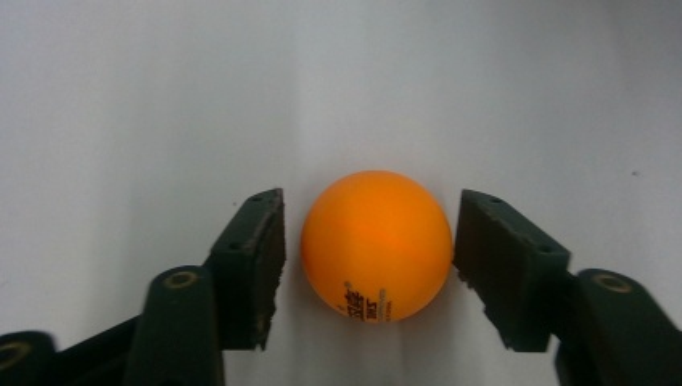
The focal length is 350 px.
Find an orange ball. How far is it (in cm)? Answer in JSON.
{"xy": [377, 237], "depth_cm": 8.2}
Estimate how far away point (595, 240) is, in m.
0.113
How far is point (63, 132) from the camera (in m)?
0.140
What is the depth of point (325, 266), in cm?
8.7
